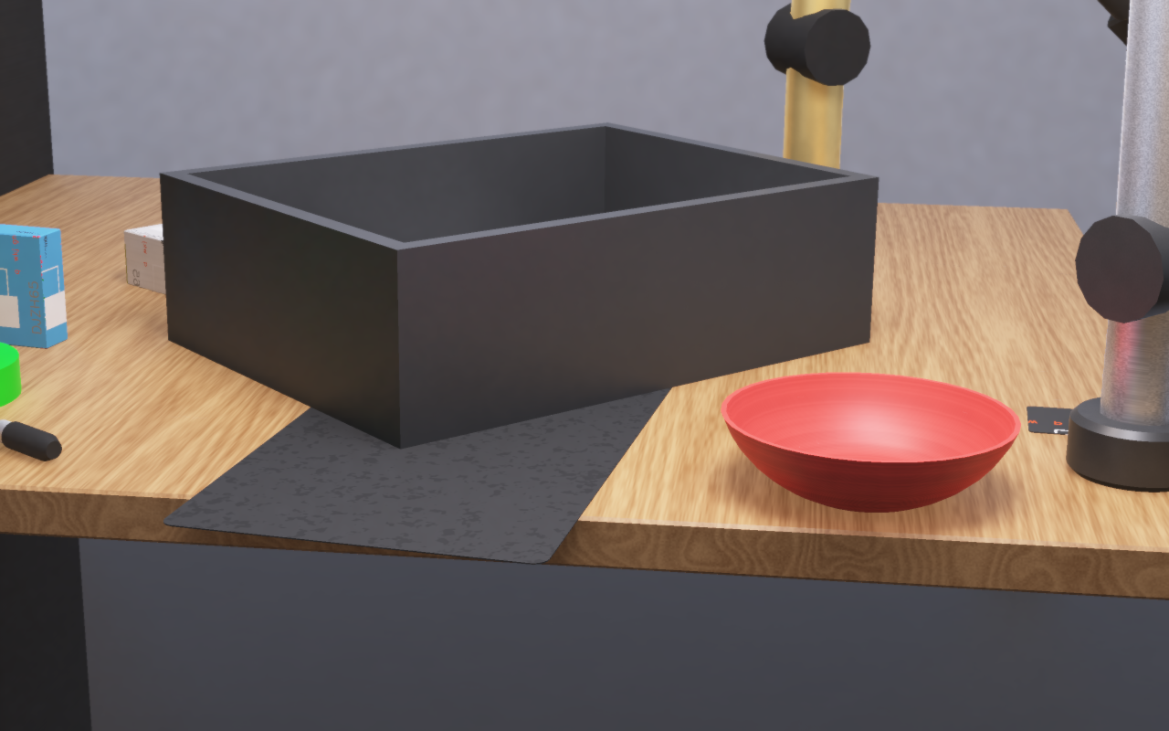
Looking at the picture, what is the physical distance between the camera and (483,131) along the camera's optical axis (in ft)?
13.778

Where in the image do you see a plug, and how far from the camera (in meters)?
(29, 440), 1.076 meters

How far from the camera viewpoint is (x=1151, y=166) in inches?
40.03

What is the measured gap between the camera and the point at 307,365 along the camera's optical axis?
117.8 cm

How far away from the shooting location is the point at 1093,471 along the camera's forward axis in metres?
1.059

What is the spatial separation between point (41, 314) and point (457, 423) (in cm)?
35.3

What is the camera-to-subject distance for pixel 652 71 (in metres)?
4.196

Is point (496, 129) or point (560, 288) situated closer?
point (560, 288)

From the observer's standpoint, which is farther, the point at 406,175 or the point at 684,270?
the point at 406,175

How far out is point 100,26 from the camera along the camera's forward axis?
4.063 m

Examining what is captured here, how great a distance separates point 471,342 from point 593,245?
0.104m

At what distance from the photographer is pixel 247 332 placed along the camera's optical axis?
123.3cm

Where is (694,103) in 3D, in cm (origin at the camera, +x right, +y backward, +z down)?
(24.8, -422.4, -58.9)

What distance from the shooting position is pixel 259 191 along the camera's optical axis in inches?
52.53

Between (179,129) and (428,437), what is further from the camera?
(179,129)

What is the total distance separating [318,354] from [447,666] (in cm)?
129.2

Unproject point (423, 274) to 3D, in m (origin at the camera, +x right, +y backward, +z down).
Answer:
(-0.093, -1.088, -0.053)

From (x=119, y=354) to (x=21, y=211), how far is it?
528 mm
